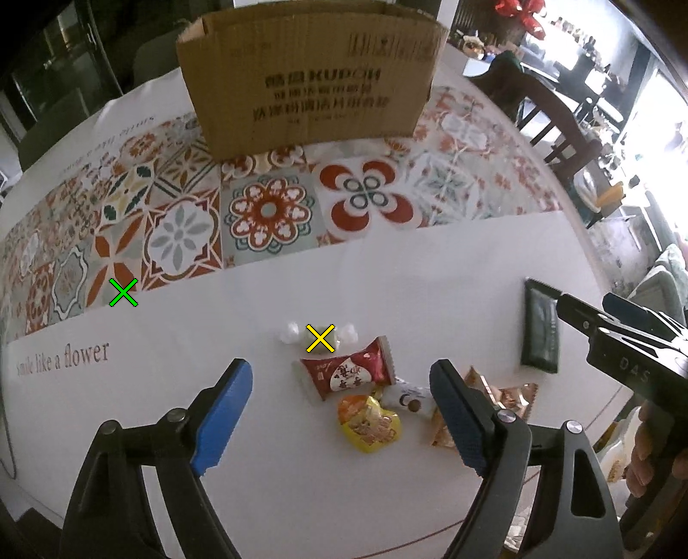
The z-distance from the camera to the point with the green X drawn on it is 19 centimeters.
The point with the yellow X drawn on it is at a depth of 18 centimeters.
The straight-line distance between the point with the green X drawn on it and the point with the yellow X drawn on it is 19 centimeters.
